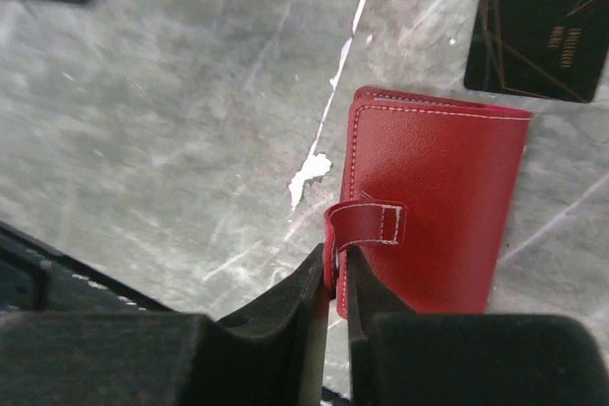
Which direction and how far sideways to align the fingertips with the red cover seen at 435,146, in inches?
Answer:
The lateral shift required before the jaws line up with the red cover seen at 435,146 is 1.5 in to the right.
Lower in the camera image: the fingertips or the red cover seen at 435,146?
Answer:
The fingertips are lower in the camera image.
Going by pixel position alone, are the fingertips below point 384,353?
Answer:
No.
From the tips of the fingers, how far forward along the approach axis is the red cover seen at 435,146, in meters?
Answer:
Along where the gripper points, the separation between its tips and the red cover seen at 435,146 is 0.034 m.
